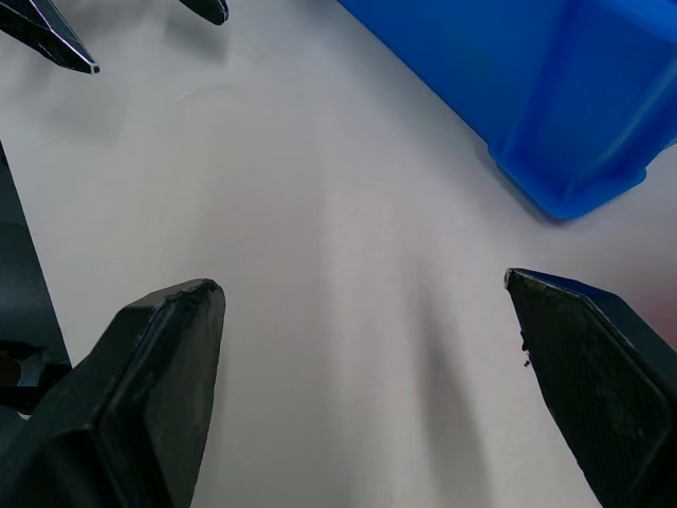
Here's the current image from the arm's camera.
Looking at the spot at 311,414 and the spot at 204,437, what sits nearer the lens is the spot at 204,437.
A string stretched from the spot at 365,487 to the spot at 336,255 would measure 88 millimeters.
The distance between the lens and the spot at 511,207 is 181 millimeters.
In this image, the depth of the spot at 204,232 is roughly 186 millimeters.
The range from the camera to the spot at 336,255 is 178 millimeters.
